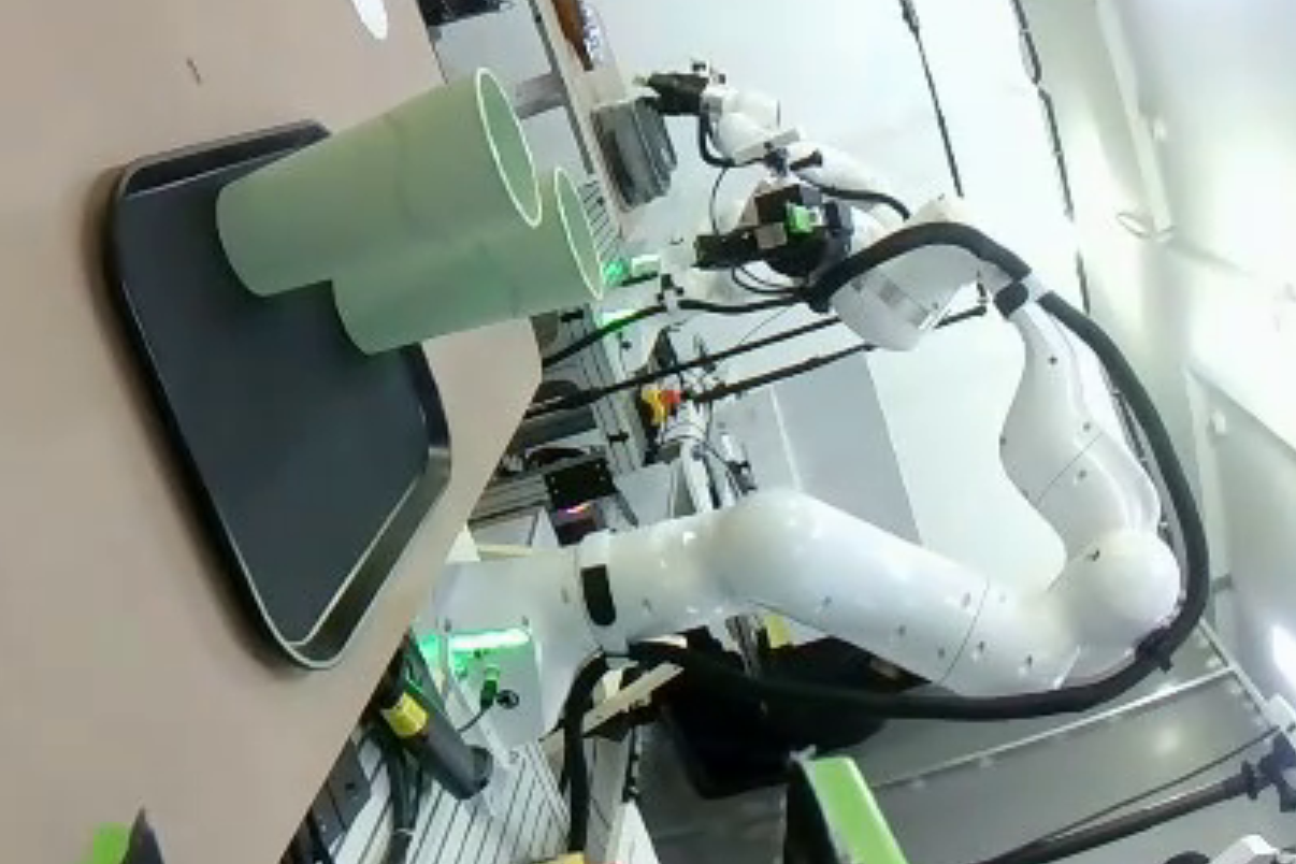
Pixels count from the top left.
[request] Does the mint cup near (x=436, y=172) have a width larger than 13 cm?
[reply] nope
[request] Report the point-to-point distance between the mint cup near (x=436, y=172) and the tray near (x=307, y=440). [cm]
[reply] 18
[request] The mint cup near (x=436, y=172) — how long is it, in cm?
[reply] 17
